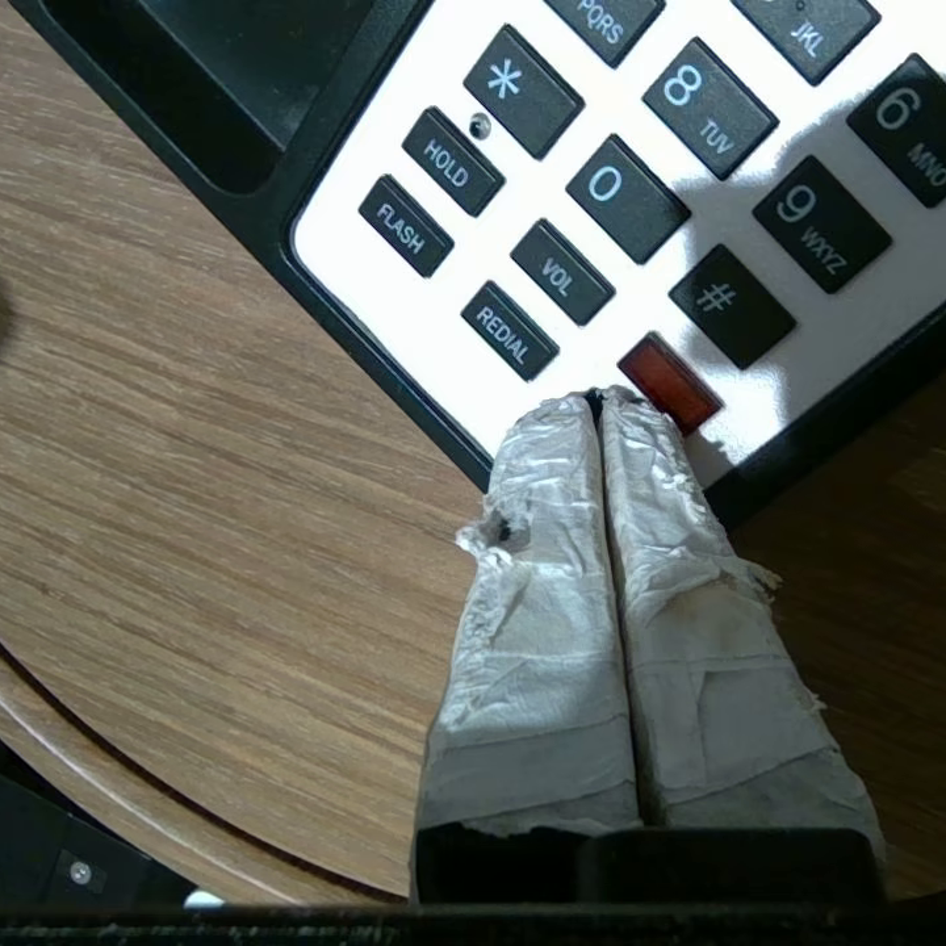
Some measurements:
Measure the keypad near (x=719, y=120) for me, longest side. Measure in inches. It measures roughly 0.6 in.
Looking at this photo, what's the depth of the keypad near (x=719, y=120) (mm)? I'd say 101 mm.
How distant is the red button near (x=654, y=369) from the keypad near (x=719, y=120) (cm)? Best guess: 3.2 cm.
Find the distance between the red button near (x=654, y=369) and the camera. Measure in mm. It's about 116 mm away.
